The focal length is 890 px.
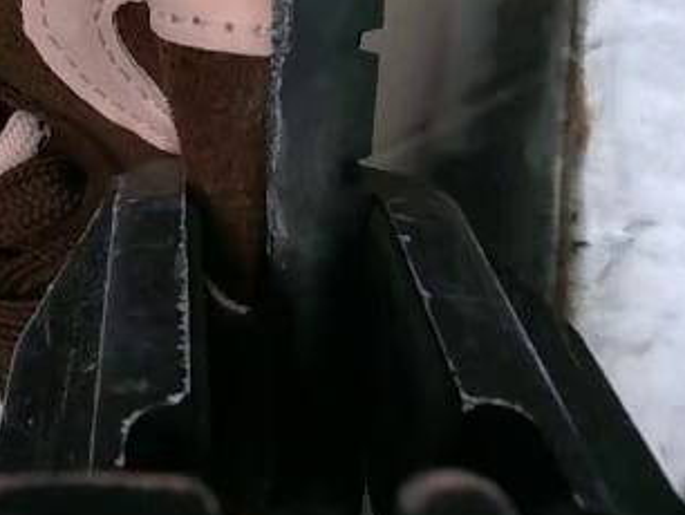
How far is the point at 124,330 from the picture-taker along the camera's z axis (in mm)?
65

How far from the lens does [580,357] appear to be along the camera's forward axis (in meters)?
0.073

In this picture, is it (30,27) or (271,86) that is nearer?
(271,86)

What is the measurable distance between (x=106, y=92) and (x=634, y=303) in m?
0.068

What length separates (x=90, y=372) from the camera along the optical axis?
0.063m

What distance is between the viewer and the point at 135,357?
0.207ft

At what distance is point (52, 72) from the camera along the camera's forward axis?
0.111m

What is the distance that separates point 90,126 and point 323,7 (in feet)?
0.167

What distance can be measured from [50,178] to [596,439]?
85 millimetres

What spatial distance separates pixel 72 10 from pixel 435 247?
5.1 cm

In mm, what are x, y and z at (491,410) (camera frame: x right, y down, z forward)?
(10, 11, 66)

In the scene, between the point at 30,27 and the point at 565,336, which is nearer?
the point at 565,336

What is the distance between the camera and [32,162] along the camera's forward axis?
0.399ft

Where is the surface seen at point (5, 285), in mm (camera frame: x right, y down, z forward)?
(-51, 5, 128)

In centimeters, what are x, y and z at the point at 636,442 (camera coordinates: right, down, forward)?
(2.0, 1.3, 6.8)

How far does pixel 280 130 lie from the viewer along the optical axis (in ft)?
0.253

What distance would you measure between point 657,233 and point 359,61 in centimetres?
5.1

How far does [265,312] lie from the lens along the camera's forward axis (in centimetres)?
8.1

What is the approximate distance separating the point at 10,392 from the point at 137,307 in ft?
0.037

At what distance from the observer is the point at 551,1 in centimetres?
11.3
